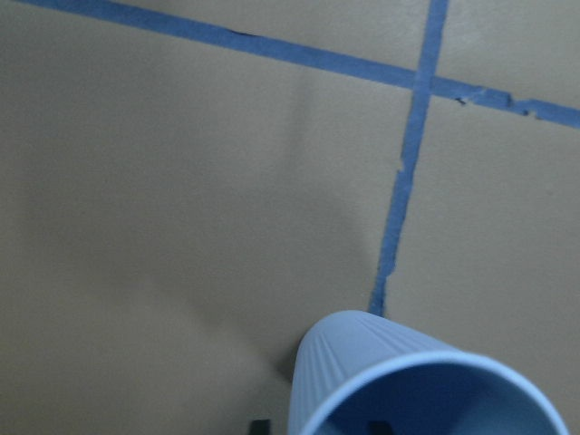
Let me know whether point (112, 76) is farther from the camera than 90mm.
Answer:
Yes.
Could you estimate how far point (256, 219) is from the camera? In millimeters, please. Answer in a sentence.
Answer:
Point (256, 219) appears at a camera distance of 215mm.
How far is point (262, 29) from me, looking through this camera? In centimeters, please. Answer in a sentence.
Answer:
From where the picture was taken, point (262, 29) is about 21.4cm away.
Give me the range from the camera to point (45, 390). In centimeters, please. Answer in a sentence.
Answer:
The estimated depth of point (45, 390) from the camera is 20.8cm.
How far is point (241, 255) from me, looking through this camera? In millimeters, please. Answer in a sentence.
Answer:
From where the picture was taken, point (241, 255) is about 214mm away.
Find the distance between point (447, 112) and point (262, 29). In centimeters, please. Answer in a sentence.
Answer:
The 3D distance between point (447, 112) and point (262, 29) comes to 10.5cm.
